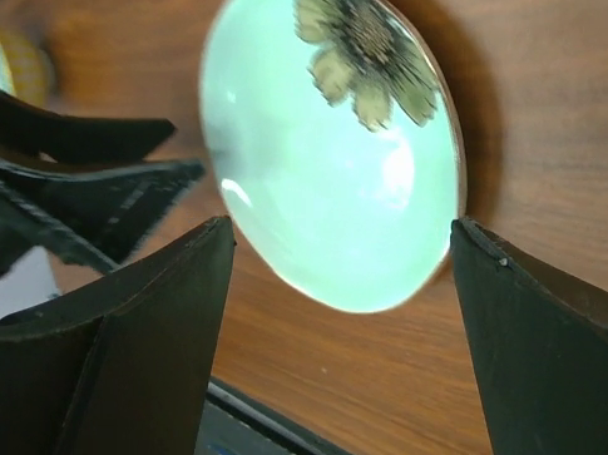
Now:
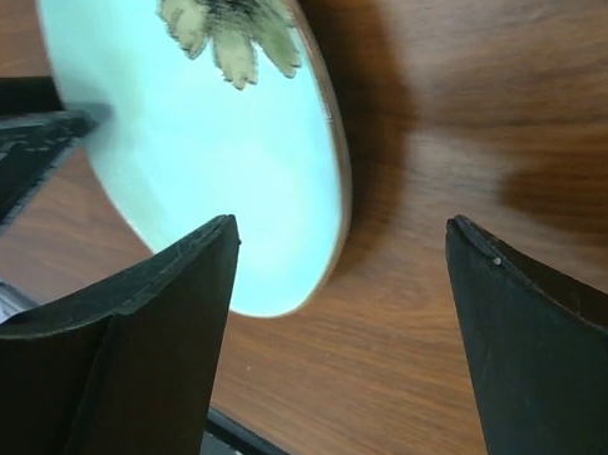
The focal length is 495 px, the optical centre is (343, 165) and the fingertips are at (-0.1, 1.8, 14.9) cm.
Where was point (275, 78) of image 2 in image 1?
[406, 124]
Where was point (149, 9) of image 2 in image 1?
[301, 66]
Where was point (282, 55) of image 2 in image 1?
[416, 108]
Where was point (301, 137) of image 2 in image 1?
[422, 169]
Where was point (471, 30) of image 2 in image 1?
[564, 102]
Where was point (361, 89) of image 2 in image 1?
[474, 137]
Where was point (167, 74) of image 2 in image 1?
[305, 116]
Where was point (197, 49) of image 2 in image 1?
[338, 98]
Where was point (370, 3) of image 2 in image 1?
[489, 76]
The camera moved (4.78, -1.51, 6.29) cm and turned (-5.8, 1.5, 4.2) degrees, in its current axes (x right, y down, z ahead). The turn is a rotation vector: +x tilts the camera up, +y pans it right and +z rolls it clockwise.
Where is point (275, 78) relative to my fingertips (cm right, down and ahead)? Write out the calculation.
In image 1: (406, 124)
Lens distortion: small
Without the rotation = (406, 124) rotated by (5.8, -1.5, -4.2) degrees = (389, 69)
Disparity in x = 389 - 275 = 114 px
Pixels from centre = 389 - 343 = 46 px
Depth = (focal length * move right - pixels from centre * move ahead) / disparity = (495 * 4.78 - 46 * 6.29) / 114 = (2366.1 - 289.34) / 114 = 2076.76 / 114 = 18.2 cm
Right of the camera = (x - centre x) * depth / focal length = (275 - 343) * 18.2 / 495 = -2.5 cm
Down from the camera = (y - centre y) * depth / focal length = (78 - 165) * 18.2 / 495 = -3.2 cm
Offset = (right, down, depth) - fingertips = (-2.5, -3.2, 18.2) - (-0.1, 1.8, 14.9) = (-2.4, -5.0, 3.3) cm
Would closing now pinch that exact spot? no
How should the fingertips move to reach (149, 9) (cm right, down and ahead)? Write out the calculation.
In image 1: (301, 66)
Lens distortion: small
Without the rotation = (301, 66) rotated by (5.8, -1.5, -4.2) degrees = (277, 16)
Disparity in x = 277 - 149 = 128 px
Pixels from centre = 277 - 343 = -66 px
Depth = (focal length * move right - pixels from centre * move ahead) / disparity = (495 * 4.78 - (-66) * 6.29) / 128 = (2366.1 - (-415.14)) / 128 = 2781.24 / 128 = 21.7 cm
Right of the camera = (x - centre x) * depth / focal length = (149 - 343) * 21.7 / 495 = -8.5 cm
Down from the camera = (y - centre y) * depth / focal length = (9 - 165) * 21.7 / 495 = -6.8 cm
Offset = (right, down, depth) - fingertips = (-8.5, -6.8, 21.7) - (-0.1, 1.8, 14.9) = (-8.4, -8.6, 6.8) cm
Would closing now pinch that exact spot? no
